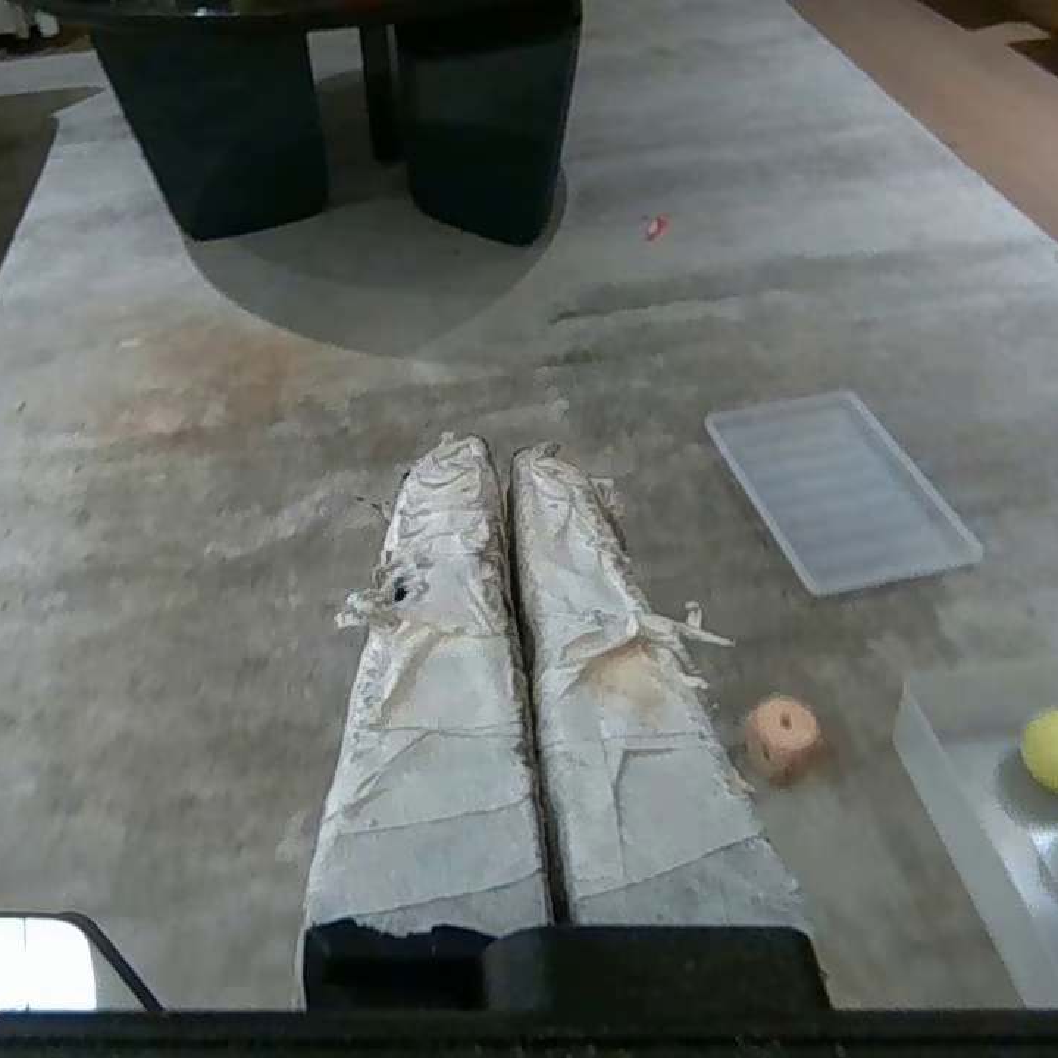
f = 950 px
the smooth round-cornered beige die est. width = 0.068 m
